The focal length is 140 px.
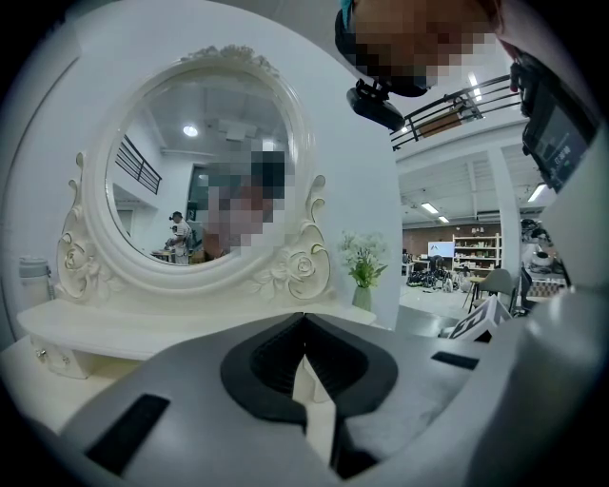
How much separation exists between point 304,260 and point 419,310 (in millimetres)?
3766

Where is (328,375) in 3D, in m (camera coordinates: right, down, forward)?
(0.015, 0.081, 0.069)

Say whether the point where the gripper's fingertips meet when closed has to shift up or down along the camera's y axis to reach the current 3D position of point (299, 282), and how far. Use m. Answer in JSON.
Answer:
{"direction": "down", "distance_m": 0.032}

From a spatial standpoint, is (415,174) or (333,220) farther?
(415,174)

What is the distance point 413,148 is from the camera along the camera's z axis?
2094mm

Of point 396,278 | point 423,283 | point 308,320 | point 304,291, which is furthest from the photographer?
point 423,283

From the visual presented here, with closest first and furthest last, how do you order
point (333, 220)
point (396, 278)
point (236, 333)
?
point (236, 333)
point (333, 220)
point (396, 278)

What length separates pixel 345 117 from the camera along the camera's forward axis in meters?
0.475

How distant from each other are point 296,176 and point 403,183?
3.737 metres

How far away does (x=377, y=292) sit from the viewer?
21.19 inches

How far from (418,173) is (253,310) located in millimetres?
3584

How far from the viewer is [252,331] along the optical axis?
0.072m

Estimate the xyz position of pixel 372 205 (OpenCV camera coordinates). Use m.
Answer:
(0.272, -0.148, 0.525)

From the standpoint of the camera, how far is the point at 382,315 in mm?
573

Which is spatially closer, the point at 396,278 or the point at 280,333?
the point at 280,333

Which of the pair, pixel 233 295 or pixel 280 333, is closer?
pixel 280 333

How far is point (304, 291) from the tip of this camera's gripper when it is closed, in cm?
22.8

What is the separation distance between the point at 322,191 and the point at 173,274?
36.4 centimetres

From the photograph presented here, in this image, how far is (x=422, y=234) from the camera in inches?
192.47

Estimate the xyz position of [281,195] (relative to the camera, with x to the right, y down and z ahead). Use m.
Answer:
(-0.050, -0.108, 0.311)

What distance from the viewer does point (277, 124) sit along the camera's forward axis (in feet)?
1.075

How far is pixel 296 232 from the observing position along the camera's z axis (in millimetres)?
314

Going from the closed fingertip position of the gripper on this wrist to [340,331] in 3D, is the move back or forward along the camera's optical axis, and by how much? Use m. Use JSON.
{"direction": "back", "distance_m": 0.037}

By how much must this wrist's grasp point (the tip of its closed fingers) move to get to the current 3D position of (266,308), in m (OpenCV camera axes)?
(-0.086, 0.086, 0.176)

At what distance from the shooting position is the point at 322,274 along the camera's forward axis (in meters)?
0.349

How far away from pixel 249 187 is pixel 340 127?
44.3 centimetres

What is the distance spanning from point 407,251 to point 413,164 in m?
4.301
